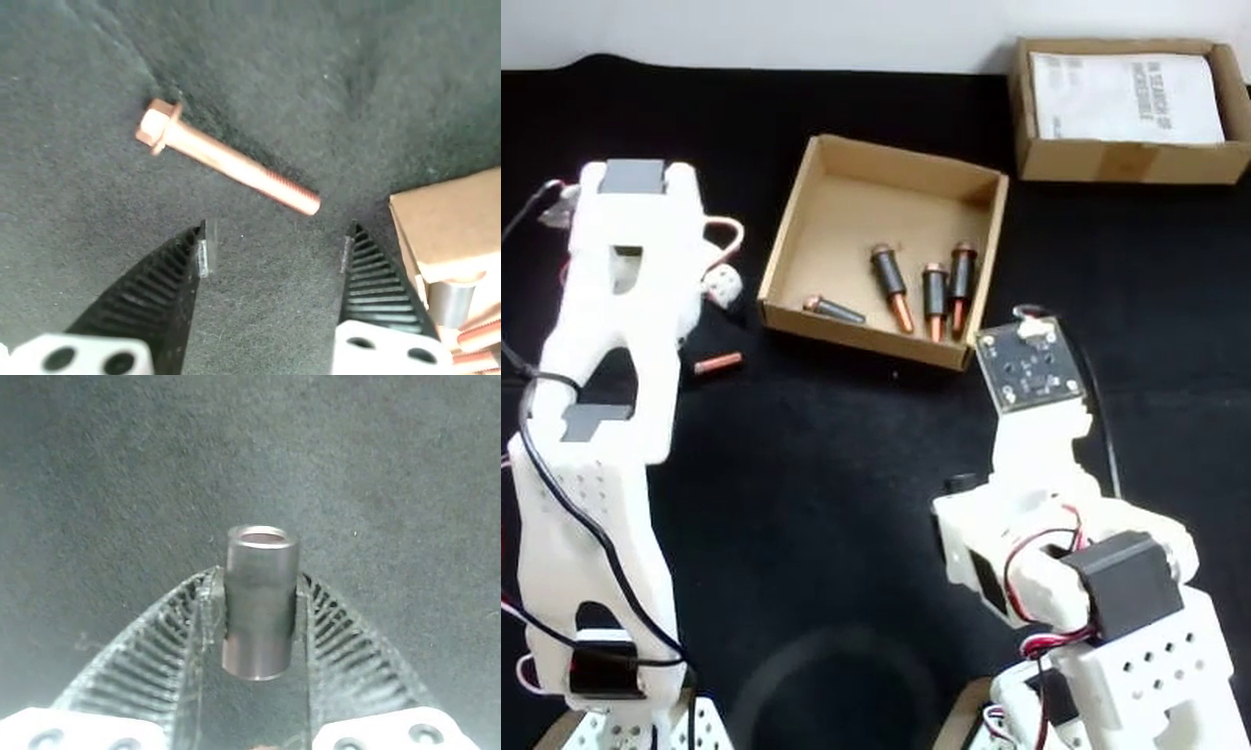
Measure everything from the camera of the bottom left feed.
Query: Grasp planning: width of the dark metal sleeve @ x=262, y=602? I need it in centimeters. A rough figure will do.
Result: 2 centimeters
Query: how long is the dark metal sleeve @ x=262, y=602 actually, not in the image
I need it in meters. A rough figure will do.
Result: 0.04 meters
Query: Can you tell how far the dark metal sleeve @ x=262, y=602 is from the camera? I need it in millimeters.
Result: 121 millimeters
